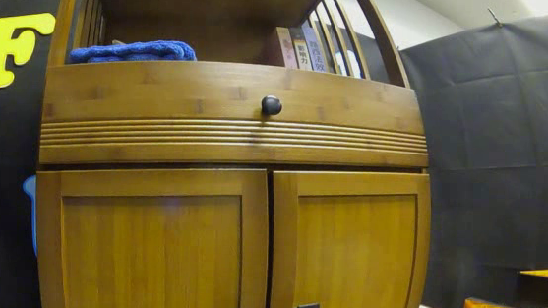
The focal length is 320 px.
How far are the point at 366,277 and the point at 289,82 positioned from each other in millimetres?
322

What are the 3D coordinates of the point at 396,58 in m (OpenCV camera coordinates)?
(0.239, -0.196, 0.523)

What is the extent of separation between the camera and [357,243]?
1.356 feet

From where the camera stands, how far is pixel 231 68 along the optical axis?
0.408 metres

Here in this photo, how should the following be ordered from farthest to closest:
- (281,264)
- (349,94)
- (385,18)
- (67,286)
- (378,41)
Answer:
(385,18)
(378,41)
(349,94)
(281,264)
(67,286)

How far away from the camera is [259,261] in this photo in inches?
14.17

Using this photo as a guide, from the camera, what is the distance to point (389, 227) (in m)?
0.438

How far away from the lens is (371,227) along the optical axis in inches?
16.78

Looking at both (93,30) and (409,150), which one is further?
(93,30)

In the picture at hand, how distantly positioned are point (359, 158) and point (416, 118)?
0.157 metres

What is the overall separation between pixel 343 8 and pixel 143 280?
0.769 metres

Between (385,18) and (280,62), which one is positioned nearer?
(280,62)

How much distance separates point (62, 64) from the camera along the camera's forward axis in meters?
0.361

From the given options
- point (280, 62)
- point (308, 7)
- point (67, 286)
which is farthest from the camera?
point (308, 7)

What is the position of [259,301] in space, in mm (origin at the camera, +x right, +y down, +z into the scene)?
(-6, 202, 350)

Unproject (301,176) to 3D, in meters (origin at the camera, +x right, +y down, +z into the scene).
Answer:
(0.036, 0.031, 0.399)

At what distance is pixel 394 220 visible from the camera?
443mm

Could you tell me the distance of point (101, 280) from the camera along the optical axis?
28.9 cm

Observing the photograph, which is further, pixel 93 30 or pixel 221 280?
pixel 93 30

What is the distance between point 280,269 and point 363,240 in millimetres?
131

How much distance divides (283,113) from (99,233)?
28.4 cm

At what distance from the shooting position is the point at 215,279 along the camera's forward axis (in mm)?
338

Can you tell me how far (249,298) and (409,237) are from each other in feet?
0.896
